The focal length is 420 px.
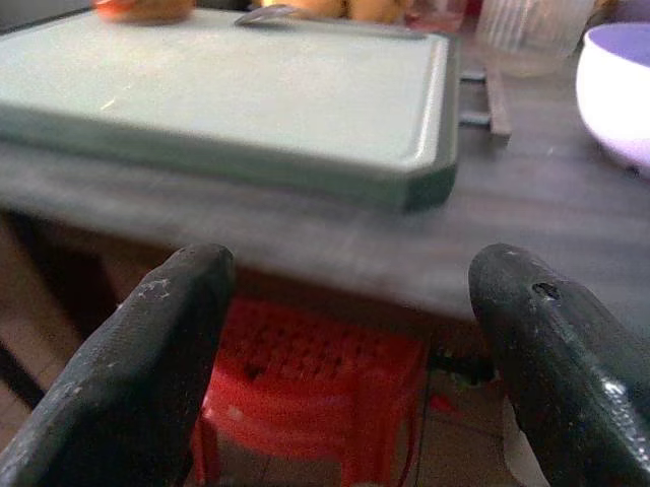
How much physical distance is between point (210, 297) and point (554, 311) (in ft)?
0.209

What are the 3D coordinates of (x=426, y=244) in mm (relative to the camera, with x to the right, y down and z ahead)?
(47, 0, 201)

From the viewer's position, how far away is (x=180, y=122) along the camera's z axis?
23.7cm

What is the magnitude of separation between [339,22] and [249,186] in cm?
27.4

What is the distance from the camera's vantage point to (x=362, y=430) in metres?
0.450

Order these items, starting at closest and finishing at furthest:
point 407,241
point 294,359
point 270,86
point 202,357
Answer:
1. point 202,357
2. point 407,241
3. point 270,86
4. point 294,359

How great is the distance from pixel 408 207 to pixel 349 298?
6.0cm

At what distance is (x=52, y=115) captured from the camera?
243mm

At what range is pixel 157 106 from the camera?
0.252 m

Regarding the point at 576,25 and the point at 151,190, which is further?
the point at 576,25

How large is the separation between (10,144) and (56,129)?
0.035 m

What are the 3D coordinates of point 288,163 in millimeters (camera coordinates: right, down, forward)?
(-21, -43, 219)

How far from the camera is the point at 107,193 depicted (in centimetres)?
22.1

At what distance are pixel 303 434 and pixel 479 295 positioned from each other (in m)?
0.393

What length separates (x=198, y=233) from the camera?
20.4 centimetres

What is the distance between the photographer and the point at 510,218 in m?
0.218

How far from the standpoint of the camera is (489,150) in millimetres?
272

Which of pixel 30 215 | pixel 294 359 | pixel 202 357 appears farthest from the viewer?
pixel 294 359

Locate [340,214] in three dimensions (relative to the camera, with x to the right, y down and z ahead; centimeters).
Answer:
(0.6, -1.6, 21.5)

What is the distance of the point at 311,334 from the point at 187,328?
400 mm

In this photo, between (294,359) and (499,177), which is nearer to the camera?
(499,177)

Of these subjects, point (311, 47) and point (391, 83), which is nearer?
point (391, 83)

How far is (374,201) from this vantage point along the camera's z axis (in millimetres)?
218
